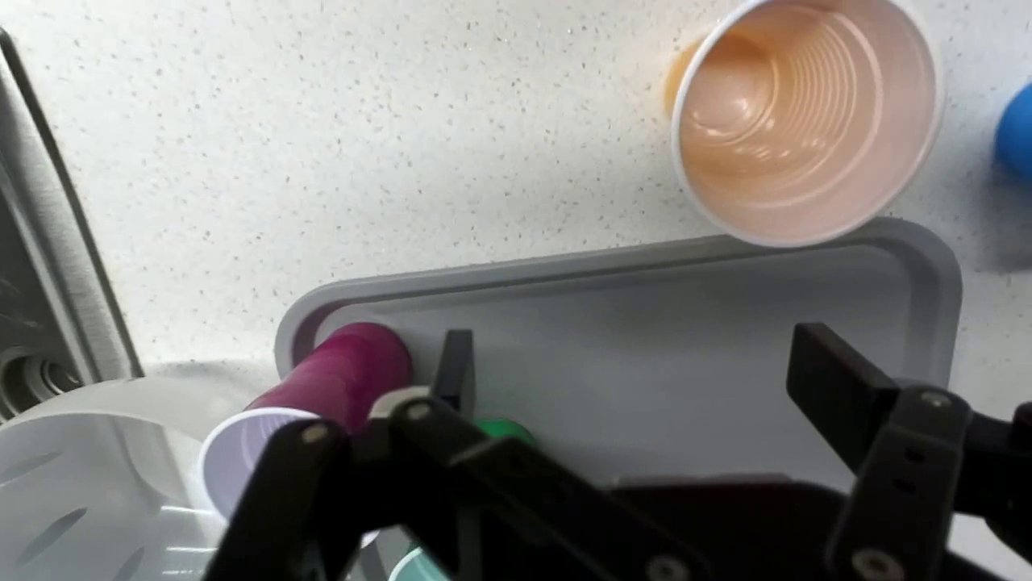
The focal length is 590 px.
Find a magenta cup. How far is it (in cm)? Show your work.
Pixel: (356, 368)
Edge pixels: (206, 493), (399, 339)
Apparent size = √((399 - 206)² + (493 - 339)²) = 247 px
Physical size ≈ 13.3 cm
Distance = focal length × physical size / apparent size = 590 × 13.3 / 247 = 31.8 cm
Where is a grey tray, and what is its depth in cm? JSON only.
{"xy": [632, 337], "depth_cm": 37.4}
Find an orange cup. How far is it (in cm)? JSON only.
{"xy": [804, 89], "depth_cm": 28.4}
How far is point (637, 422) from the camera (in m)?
0.40
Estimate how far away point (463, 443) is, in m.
0.10
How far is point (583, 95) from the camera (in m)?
0.32
